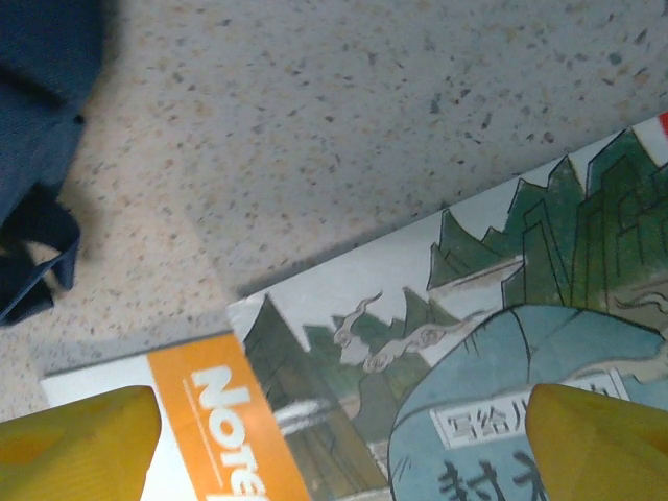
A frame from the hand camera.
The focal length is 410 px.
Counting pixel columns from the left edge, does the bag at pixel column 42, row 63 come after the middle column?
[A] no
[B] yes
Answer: [A] no
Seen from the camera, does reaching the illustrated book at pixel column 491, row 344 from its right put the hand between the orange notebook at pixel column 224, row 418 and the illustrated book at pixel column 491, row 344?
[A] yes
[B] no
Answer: [B] no
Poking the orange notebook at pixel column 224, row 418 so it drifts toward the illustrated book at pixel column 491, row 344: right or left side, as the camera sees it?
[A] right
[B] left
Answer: [B] left
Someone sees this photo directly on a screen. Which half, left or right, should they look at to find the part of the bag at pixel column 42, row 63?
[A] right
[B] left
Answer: [B] left
